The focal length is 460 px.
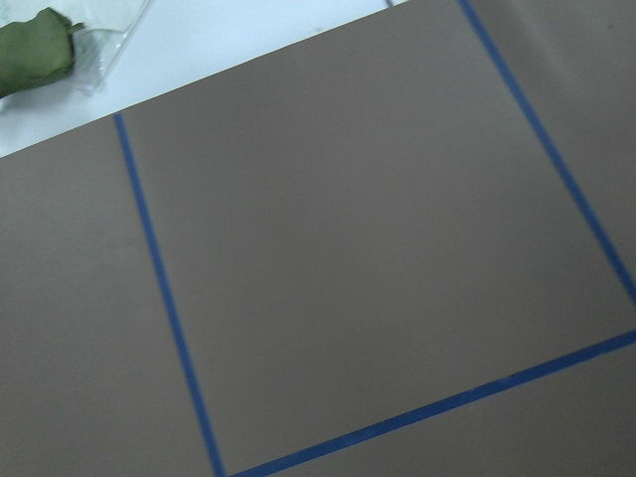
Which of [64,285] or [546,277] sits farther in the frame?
[64,285]

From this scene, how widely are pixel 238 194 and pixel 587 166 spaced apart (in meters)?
0.335

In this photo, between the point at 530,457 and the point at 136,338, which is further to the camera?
the point at 136,338

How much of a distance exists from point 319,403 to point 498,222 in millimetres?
232

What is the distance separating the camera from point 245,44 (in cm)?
59.4

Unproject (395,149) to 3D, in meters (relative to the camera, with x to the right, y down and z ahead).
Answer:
(0.076, -0.091, 0.457)

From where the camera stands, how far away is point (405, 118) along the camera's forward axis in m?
0.464

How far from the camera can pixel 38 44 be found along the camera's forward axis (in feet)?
1.948

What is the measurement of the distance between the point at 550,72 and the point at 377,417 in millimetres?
372

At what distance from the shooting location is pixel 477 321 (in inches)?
16.03

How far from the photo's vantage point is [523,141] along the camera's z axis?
1.455ft

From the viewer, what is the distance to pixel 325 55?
492 mm

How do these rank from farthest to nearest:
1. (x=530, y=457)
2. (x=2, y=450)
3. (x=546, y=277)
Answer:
(x=2, y=450), (x=546, y=277), (x=530, y=457)

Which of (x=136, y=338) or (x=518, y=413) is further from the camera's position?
(x=136, y=338)

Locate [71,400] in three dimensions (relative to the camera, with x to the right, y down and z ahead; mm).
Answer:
(-235, 152, 439)

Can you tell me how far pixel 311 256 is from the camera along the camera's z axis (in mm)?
442

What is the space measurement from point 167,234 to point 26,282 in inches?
6.14

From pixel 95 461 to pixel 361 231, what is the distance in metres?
0.325

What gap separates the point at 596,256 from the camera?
0.409 meters

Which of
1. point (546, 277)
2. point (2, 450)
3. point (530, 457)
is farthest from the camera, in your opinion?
point (2, 450)

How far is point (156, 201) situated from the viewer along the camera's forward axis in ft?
1.564

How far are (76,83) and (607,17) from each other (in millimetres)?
636

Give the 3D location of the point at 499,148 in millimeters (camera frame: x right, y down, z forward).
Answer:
(174, -89, 445)
